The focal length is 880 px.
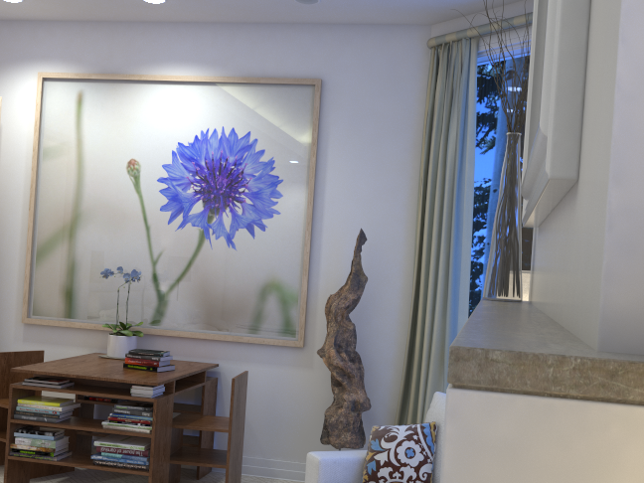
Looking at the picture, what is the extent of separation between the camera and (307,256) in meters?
4.78

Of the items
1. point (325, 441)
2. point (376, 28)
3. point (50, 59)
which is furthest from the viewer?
point (50, 59)

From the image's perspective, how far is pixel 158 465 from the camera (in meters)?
4.05

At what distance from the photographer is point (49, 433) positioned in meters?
4.10

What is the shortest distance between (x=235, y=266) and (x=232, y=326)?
1.09ft

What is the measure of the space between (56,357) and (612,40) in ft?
15.8

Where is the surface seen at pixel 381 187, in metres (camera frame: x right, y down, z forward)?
(0.32, -0.29, 4.75)

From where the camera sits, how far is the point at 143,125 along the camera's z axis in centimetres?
502

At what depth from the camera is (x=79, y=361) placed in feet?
15.0

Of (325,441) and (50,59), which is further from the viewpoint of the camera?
(50,59)

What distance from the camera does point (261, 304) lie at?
4.84 metres

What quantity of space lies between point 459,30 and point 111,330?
251 cm

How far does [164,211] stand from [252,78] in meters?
0.89

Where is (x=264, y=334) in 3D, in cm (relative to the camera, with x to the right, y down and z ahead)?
(-31, 51, 483)

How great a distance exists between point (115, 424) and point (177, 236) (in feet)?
4.17

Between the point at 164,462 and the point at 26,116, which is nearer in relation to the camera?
the point at 164,462

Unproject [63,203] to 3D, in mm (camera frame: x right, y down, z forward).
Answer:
(-1497, -220, 5092)

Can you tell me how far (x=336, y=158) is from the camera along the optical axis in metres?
4.80

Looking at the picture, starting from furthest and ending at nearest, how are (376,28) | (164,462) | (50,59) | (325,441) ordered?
(50,59) → (376,28) → (325,441) → (164,462)

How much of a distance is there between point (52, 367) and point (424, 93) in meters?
2.38

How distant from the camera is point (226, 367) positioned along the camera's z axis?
4.87 m

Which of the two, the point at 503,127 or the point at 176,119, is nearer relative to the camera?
the point at 503,127

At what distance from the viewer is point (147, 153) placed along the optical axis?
197 inches
